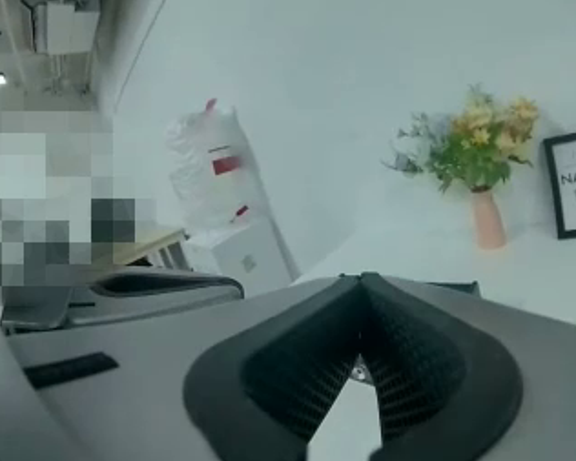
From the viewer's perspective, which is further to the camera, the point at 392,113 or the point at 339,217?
the point at 339,217

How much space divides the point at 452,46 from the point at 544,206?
1.350 ft

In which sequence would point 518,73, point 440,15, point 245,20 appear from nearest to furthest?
point 518,73 → point 440,15 → point 245,20

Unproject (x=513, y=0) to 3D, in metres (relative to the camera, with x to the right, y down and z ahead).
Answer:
(0.419, -0.414, 0.282)

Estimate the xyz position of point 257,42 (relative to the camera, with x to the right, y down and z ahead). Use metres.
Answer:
(-0.138, -0.643, 0.834)

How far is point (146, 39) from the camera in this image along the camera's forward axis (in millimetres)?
1617

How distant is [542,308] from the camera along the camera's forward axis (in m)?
0.31

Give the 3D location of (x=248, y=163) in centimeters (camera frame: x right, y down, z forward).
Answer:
(-16.9, -27.3, 114.8)

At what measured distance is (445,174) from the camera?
18.01 inches

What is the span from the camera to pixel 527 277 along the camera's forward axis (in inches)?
14.67

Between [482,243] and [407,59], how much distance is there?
0.46 meters

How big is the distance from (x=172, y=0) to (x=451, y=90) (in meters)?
1.59

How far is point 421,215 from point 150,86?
6.591 ft

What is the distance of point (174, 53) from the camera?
1349 mm

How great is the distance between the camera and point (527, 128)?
0.33m

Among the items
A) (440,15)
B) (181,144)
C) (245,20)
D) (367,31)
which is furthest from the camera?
(181,144)

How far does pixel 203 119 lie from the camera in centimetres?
105.2

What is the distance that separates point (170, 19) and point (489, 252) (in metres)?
1.84

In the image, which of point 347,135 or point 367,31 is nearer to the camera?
point 367,31

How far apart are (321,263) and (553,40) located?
764 millimetres

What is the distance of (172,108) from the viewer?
1.58 meters

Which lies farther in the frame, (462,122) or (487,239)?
(487,239)

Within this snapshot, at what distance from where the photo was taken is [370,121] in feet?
2.15
